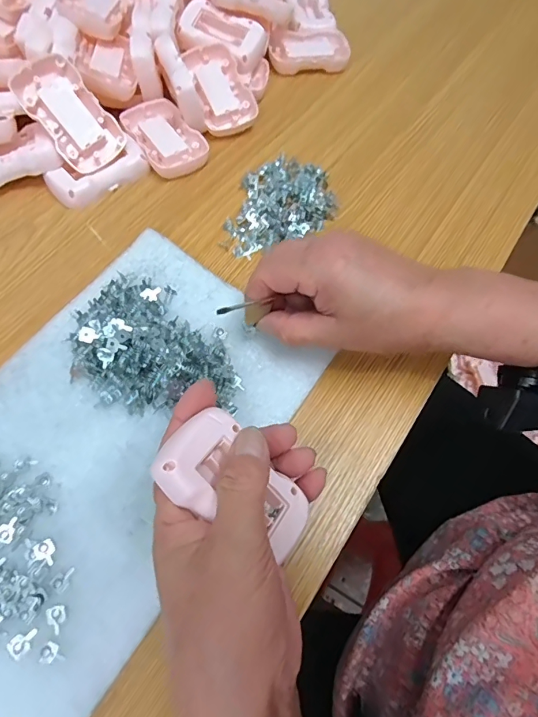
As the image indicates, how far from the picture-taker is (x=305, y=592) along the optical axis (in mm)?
251

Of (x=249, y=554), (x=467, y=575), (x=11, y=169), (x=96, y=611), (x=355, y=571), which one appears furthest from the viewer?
(x=355, y=571)

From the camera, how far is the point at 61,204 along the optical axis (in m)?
0.378

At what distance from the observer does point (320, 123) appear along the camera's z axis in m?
0.452

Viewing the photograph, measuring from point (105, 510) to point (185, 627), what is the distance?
113 millimetres

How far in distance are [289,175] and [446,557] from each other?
1.170 ft

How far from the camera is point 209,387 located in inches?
9.69

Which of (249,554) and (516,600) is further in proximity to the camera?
(516,600)

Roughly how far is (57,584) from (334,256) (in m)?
0.248

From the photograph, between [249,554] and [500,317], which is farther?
[500,317]

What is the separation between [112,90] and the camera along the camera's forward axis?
40.1 centimetres

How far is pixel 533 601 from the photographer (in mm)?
240

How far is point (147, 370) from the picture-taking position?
289 mm

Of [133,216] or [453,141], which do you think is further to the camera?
[453,141]

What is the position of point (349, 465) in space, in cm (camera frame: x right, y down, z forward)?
(5.5, 7.3, 29.2)

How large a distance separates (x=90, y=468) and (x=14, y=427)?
59mm

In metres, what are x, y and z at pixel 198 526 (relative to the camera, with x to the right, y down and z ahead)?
(-0.034, 0.081, 0.206)

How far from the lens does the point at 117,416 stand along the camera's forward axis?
29.0 cm

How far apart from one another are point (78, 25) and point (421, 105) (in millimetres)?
369

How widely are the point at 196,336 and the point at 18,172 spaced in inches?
8.70

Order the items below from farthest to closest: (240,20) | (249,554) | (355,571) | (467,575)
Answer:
(355,571) → (240,20) → (467,575) → (249,554)

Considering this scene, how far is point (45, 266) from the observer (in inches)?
13.82

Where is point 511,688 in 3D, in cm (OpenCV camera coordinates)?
(12.5, 17.0, 21.9)
